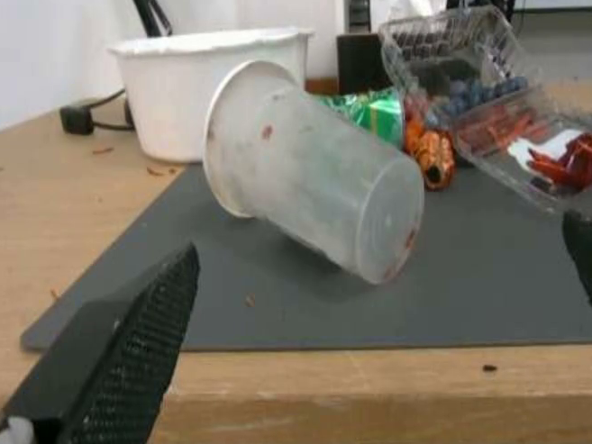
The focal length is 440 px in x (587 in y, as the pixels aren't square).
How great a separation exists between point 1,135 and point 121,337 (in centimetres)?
68.8

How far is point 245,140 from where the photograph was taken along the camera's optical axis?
28.4 centimetres

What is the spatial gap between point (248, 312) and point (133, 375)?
153 millimetres

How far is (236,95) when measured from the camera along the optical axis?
299 mm

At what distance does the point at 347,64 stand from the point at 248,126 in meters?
0.426

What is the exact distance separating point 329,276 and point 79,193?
279 millimetres

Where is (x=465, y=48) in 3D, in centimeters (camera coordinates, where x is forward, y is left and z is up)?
(47.6, -19.2, 14.8)

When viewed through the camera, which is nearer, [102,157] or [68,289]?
[68,289]

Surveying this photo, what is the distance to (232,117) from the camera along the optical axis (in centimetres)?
29.5

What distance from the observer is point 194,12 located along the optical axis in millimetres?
797

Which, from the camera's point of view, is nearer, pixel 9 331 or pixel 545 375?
pixel 545 375

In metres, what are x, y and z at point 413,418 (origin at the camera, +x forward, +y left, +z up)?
(0.185, -0.050, -0.063)

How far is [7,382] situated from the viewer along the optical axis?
22.0 cm

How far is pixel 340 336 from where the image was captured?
21.9 centimetres

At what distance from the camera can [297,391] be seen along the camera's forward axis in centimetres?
19.2

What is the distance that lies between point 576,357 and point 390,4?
0.604m

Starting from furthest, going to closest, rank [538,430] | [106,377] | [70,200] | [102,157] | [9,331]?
1. [102,157]
2. [70,200]
3. [9,331]
4. [538,430]
5. [106,377]

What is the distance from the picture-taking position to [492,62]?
0.487 meters

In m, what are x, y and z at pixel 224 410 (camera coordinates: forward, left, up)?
(0.197, 0.030, -0.061)

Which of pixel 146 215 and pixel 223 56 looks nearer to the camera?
pixel 146 215

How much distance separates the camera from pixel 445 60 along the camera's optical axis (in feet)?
1.479

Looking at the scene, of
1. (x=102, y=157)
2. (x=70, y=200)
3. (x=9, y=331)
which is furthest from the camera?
(x=102, y=157)

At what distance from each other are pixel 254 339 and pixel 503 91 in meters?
0.356
